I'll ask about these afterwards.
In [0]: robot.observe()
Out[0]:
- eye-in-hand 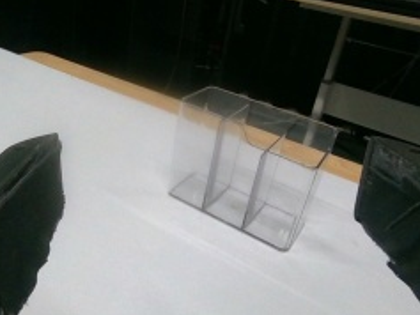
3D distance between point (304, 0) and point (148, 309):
120.7 centimetres
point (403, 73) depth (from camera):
178.3 centimetres
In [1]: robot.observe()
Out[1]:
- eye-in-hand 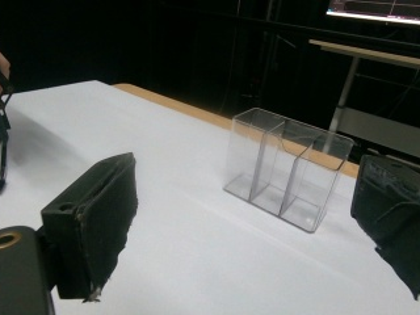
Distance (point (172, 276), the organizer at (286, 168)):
15.9 centimetres
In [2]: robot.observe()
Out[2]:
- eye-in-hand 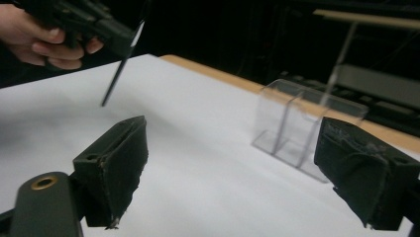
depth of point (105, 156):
6.4 centimetres
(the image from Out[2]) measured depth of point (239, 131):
39.3 centimetres
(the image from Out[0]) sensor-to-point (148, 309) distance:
26.7 centimetres
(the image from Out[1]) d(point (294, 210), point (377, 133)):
149.5 centimetres
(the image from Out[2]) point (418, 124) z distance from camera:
159.7 centimetres
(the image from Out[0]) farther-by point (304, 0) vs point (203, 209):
88.2 centimetres
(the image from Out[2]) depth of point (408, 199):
6.2 centimetres
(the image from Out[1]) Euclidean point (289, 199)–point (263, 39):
165.8 centimetres
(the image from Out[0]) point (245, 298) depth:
29.3 centimetres
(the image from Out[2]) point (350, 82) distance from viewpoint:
150.5 centimetres
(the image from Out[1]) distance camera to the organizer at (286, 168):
30.8 centimetres
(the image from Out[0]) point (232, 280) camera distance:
30.5 centimetres
